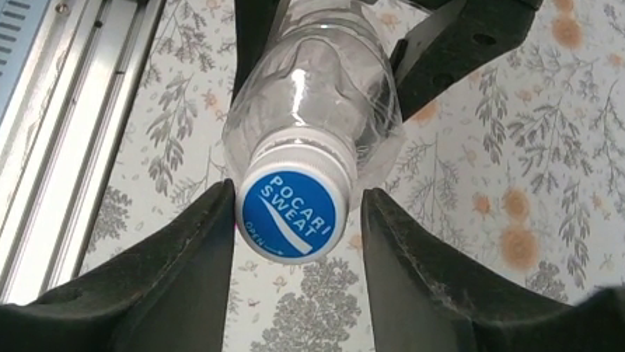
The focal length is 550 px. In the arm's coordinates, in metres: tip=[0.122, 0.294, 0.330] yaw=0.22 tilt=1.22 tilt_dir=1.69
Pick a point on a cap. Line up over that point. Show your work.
Cap: pixel (294, 216)
Where the gripper would land: (297, 199)
Gap right in the image: about -0.002 m
Gap up in the image: about -0.006 m
Image right, in the arm's axes = (cos(yaw), sin(yaw)) = (cos(0.22), sin(0.22)) = (0.976, 0.218)
Image up, in the arm's axes = (-sin(yaw), cos(yaw)) = (-0.218, 0.976)
Move = gap right * image right + gap up * image up = -0.002 * (0.976, 0.218) + (-0.006) * (-0.218, 0.976) = (-0.001, -0.006) m
Target = tip + move = (0.122, 0.294) + (-0.001, -0.006) = (0.121, 0.288) m
Distance to move = sqrt((-0.001)^2 + (-0.006)^2) = 0.006 m
Lined up to begin with (within 0.02 m)? 0.006 < 0.02, so yes
